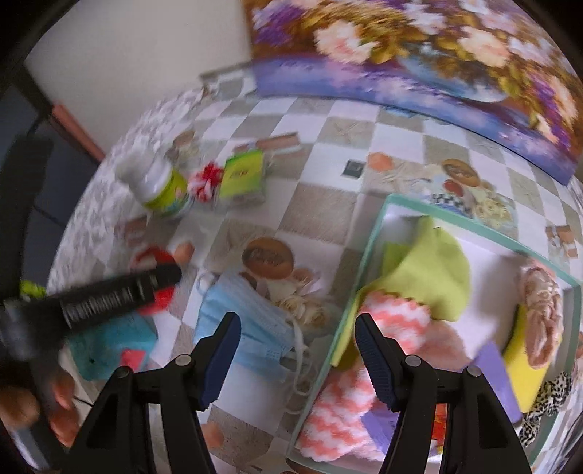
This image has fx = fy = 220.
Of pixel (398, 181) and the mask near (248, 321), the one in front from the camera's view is the mask near (248, 321).
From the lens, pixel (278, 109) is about 296 mm away.
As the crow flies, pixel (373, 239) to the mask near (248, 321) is 120 mm.
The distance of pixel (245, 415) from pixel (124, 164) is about 276 mm.
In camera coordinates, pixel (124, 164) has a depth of 170 mm.
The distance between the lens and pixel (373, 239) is 167 mm.
